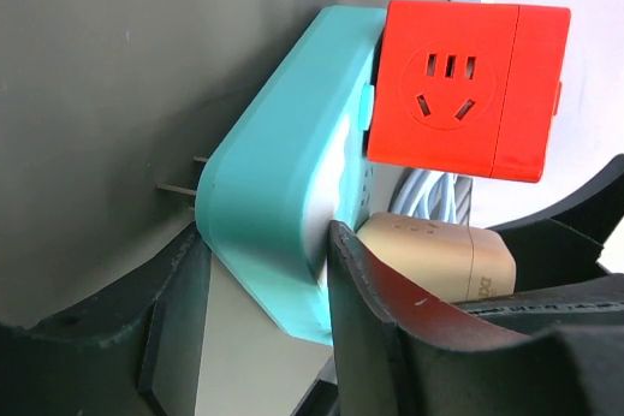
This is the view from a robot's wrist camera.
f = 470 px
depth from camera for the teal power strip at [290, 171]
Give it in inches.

4.9 in

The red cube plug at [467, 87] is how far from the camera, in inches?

6.1 in

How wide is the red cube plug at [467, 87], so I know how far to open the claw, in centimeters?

5.7 cm

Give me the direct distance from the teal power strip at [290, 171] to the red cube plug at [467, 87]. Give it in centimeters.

7.2 cm

